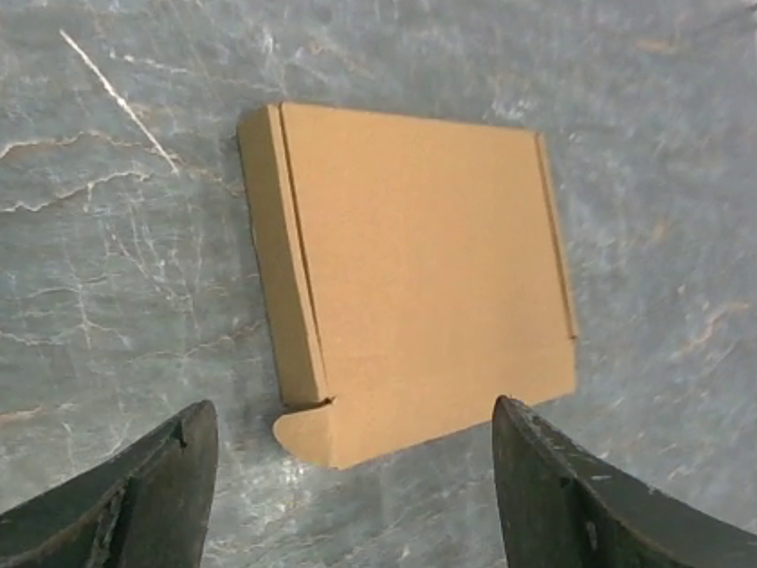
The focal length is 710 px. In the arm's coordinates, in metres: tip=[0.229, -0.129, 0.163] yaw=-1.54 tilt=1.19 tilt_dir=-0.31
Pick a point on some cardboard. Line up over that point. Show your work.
Cardboard: pixel (410, 251)
Where the gripper would land: (86, 444)
Gap right in the image: about 0.138 m
Gap up in the image: about 0.095 m
Image right, in the arm's axes = (cos(yaw), sin(yaw)) = (cos(-1.54), sin(-1.54)) = (0.031, -1.000)
Image up, in the arm's axes = (-sin(yaw), cos(yaw)) = (1.000, 0.031)
Move = gap right * image right + gap up * image up = 0.138 * (0.031, -1.000) + 0.095 * (1.000, 0.031) = (0.099, -0.135) m
Goal = tip + move = (0.229, -0.129) + (0.099, -0.135) = (0.328, -0.264) m
Distance to move = sqrt(0.099^2 + (-0.135)^2) = 0.167 m
Lined up before moving (within 0.02 m)? 0.167 >= 0.02, so no
